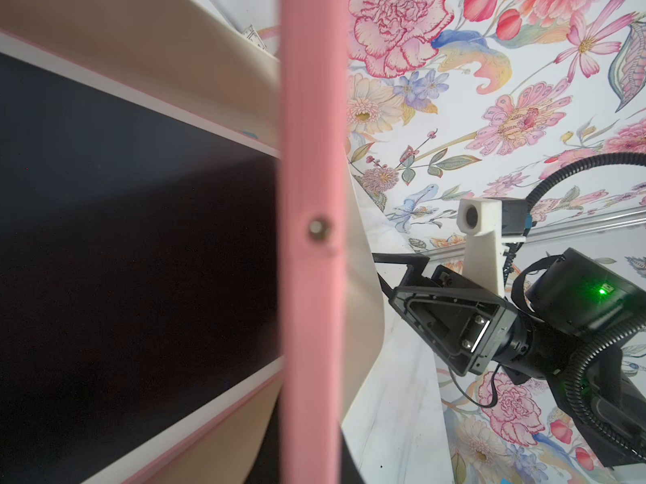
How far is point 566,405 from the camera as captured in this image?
0.263m

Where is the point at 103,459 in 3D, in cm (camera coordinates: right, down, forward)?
(-9.2, 8.6, 10.9)

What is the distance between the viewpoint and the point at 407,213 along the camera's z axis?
754mm

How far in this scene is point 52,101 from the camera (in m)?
0.114

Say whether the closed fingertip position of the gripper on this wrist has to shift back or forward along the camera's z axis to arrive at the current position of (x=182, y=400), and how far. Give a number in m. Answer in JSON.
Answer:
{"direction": "forward", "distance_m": 0.047}

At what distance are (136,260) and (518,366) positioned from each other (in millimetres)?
321

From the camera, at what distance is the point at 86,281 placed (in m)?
0.116

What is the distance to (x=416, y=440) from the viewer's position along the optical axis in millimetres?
533

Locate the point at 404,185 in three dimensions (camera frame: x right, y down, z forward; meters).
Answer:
(0.186, -0.124, 0.641)

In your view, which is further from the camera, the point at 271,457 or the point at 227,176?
the point at 227,176

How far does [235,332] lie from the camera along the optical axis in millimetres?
183

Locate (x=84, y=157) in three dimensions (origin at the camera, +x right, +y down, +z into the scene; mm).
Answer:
(-116, -38, 123)

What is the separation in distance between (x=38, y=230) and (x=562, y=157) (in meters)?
0.775

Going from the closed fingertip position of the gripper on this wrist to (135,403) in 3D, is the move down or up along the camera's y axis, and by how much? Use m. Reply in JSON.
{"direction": "down", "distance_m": 0.023}

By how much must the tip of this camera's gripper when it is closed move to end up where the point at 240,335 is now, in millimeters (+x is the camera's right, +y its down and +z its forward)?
(-51, 13, 91)

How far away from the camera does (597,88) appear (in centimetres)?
44.0

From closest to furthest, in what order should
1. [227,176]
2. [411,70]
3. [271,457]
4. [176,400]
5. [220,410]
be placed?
[271,457] → [176,400] → [220,410] → [227,176] → [411,70]

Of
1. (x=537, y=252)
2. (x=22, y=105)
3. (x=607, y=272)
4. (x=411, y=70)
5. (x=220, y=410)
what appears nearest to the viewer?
(x=22, y=105)

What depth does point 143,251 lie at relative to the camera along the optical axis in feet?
0.458

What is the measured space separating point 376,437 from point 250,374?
0.958 ft

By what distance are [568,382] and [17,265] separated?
0.386 metres

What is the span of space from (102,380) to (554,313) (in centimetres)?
33.5

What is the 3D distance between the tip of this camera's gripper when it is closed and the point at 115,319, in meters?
0.097

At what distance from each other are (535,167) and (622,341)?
0.469m

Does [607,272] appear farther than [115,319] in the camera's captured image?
Yes

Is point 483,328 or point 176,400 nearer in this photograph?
point 176,400

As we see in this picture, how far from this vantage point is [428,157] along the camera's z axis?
560 millimetres
